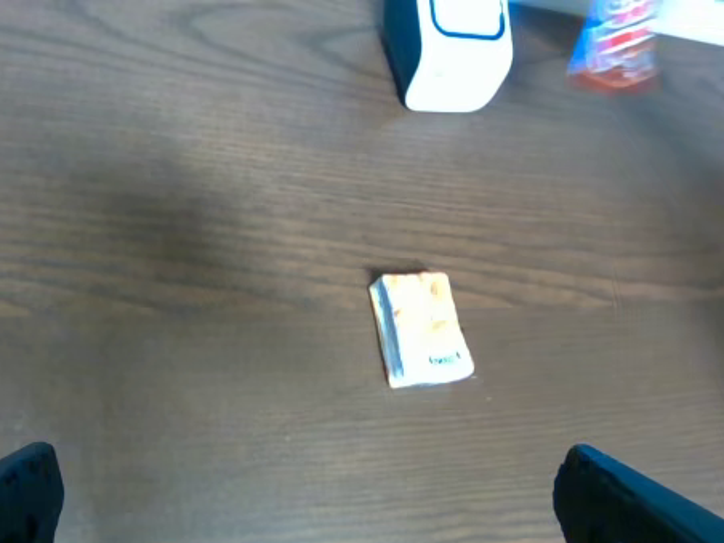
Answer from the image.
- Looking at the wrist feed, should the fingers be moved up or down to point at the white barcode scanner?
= up
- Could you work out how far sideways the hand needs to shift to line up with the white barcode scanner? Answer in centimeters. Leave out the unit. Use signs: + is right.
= 11.0
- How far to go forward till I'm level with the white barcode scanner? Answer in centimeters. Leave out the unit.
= 38.3
